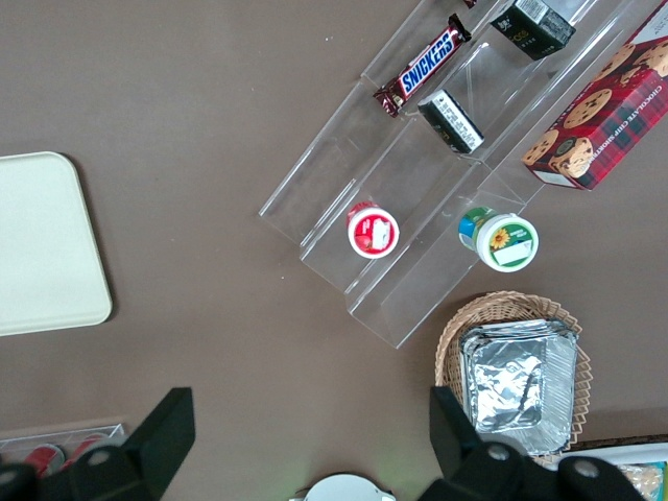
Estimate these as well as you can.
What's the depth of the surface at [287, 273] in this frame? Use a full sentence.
The distance between the lens and the surface at [287, 273] is 62.2 centimeters.
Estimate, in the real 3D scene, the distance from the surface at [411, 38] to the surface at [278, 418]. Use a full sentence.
From the surface at [411, 38] to the surface at [278, 418] it is 60.5 centimeters.
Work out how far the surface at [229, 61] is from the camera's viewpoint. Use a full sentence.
Along the camera's viewing axis, the surface at [229, 61] is 54.5 centimeters out.
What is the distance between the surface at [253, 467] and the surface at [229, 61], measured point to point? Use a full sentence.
A string stretched from the surface at [253, 467] to the surface at [229, 61] would measure 63.7 centimeters.
